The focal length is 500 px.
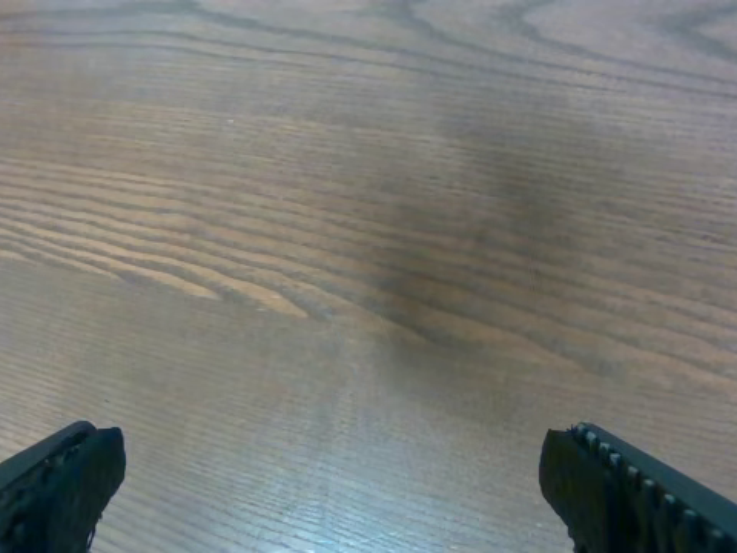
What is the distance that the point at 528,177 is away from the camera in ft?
1.074

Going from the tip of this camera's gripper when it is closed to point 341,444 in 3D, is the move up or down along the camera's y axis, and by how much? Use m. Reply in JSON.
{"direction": "down", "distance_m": 0.062}

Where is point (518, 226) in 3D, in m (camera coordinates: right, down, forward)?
(0.092, -0.031, 0.317)

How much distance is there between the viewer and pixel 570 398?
0.280 meters

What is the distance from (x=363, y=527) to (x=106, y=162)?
315 mm

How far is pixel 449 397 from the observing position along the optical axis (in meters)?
0.286

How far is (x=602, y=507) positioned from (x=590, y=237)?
248 millimetres

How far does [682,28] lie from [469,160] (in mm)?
175

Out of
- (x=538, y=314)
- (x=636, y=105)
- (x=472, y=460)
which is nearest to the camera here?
(x=472, y=460)

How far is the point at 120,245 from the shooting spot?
34.3 cm

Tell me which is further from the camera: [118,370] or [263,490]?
[118,370]

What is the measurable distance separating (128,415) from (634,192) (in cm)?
34.3

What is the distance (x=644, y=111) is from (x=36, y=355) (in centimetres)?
43.5

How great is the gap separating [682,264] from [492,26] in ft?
0.693

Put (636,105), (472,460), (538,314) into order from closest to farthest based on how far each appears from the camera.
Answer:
(472,460), (538,314), (636,105)

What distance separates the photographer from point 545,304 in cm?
29.8

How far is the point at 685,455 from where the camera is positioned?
0.265 meters

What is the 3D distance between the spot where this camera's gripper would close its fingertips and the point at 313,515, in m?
0.204

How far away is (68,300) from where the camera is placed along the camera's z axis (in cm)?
33.2

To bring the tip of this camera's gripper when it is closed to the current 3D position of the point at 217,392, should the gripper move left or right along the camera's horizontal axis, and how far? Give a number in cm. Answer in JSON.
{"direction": "left", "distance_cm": 8.6}

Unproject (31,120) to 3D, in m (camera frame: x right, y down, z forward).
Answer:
(-0.279, -0.129, 0.392)

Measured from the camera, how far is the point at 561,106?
34.2cm

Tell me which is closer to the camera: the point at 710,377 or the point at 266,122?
the point at 710,377

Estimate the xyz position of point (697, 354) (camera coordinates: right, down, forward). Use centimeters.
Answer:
(17.8, 4.2, 28.1)

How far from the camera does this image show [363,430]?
0.934 feet

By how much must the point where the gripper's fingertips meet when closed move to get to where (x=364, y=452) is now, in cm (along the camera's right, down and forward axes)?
(0.5, 6.5, 18.6)
